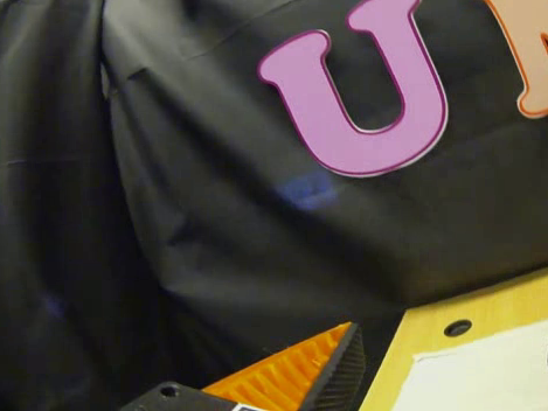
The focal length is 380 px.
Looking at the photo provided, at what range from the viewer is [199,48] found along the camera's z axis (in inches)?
28.70

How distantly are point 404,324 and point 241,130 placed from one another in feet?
1.829

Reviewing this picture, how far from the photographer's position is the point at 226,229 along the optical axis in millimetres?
803

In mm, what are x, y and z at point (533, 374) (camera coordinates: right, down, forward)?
(292, 264, 351)

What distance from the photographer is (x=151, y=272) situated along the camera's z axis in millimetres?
891

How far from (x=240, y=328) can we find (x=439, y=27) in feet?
2.701

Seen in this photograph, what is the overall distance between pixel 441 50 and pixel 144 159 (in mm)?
678

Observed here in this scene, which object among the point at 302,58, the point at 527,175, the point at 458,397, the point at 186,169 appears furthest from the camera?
the point at 186,169

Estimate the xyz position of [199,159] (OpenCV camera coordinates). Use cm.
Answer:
(-16.4, -10.1, 78.6)

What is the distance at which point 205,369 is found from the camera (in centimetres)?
88.0

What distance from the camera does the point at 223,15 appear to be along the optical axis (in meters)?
0.684

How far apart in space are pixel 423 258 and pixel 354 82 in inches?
15.55

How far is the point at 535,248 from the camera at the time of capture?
0.562 meters

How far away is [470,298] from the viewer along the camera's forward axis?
0.681m

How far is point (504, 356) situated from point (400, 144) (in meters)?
0.426

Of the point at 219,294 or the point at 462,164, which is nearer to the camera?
the point at 462,164

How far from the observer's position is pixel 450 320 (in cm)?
64.2

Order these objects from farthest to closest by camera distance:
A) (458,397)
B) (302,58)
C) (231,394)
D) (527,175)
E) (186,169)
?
(186,169) > (302,58) > (527,175) > (458,397) > (231,394)

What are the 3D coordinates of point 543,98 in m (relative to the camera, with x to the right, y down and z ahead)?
(0.415, -0.195, 0.453)

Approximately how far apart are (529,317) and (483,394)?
207 millimetres

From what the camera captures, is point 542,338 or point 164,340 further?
point 164,340

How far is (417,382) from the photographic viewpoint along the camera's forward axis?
1.637ft

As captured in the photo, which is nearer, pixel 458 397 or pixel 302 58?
pixel 458 397
